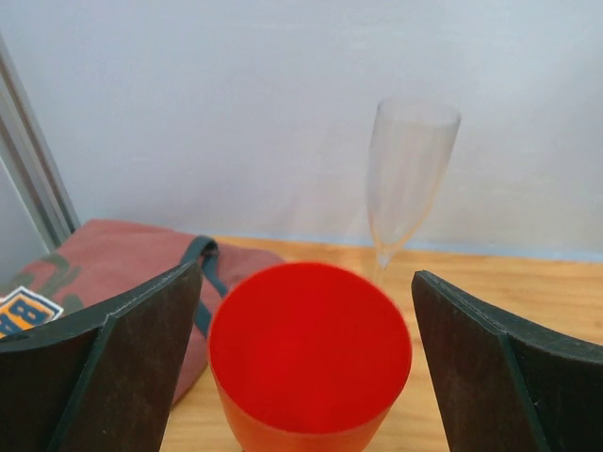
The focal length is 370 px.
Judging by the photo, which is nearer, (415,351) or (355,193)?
(415,351)

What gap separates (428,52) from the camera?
324 millimetres

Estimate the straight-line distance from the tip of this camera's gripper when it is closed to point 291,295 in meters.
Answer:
0.04

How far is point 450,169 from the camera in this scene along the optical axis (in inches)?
15.48

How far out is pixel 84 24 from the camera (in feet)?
1.05

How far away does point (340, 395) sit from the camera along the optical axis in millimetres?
207

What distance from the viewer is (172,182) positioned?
16.34 inches

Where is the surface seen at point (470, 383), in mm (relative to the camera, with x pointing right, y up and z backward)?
(44, -41, -97)

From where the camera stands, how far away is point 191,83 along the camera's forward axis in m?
0.35

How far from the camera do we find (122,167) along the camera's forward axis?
40.5cm

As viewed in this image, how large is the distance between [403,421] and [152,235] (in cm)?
30.1

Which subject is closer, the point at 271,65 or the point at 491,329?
the point at 491,329

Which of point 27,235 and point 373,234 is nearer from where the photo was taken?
point 373,234

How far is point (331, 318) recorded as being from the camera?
0.20m

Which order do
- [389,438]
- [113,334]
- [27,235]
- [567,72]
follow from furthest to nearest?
[27,235]
[567,72]
[389,438]
[113,334]

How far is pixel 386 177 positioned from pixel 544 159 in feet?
0.78

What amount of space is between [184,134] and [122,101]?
0.214 ft

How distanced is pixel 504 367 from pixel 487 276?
38.0 cm

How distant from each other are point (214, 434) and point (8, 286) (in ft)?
0.81

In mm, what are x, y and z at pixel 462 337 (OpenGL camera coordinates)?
(44, -30, -103)

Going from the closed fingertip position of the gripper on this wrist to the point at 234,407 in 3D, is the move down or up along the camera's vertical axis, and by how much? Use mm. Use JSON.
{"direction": "down", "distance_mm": 45}

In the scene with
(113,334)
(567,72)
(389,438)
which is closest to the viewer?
(113,334)

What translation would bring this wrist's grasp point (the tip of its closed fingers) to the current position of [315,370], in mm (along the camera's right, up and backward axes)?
(5, -64, -66)

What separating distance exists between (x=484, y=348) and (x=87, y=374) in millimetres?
90

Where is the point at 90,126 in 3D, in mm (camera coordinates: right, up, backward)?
(-224, 106, -377)

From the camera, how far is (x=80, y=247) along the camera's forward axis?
0.38m

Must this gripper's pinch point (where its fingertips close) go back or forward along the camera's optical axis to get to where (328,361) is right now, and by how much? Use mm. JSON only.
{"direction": "forward", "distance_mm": 59}
